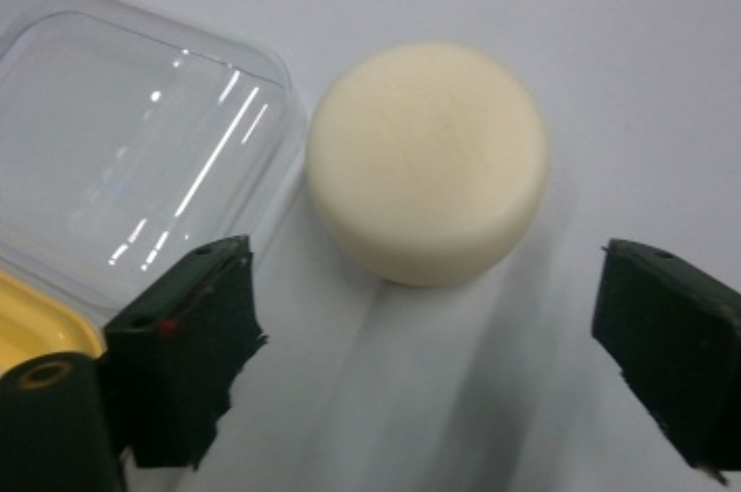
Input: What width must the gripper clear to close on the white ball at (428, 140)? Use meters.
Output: Around 0.059m across.
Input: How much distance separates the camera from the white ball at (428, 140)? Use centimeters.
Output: The white ball at (428, 140) sits about 11.2cm away.
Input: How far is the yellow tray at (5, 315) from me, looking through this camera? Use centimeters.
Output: It's 11.0cm away.
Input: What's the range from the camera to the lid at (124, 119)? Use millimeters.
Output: Estimated at 168mm.
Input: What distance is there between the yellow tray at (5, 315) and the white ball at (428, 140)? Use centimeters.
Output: I'd say 11.3cm.
